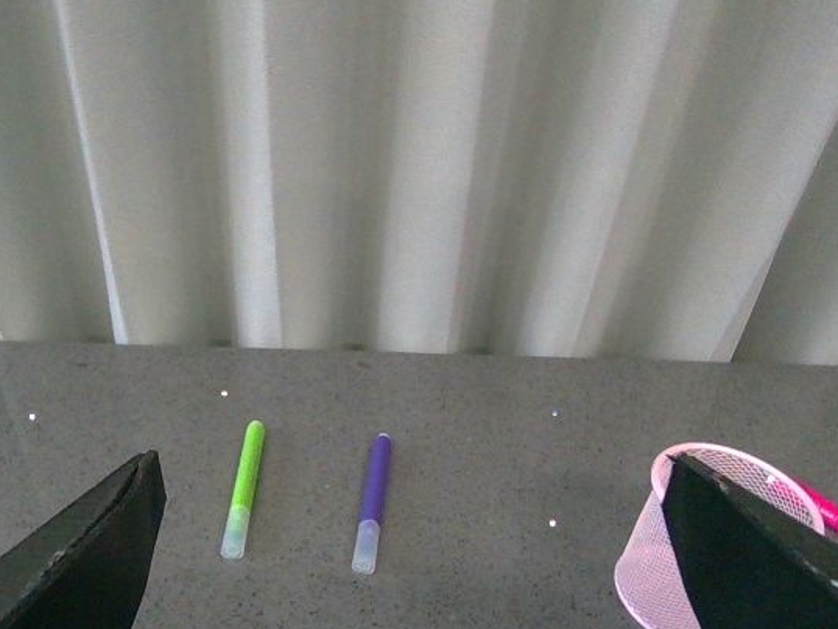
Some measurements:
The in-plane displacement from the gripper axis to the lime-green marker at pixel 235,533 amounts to 9.1 centimetres to the left and 26.6 centimetres down.
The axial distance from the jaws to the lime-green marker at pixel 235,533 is 24.0 centimetres.
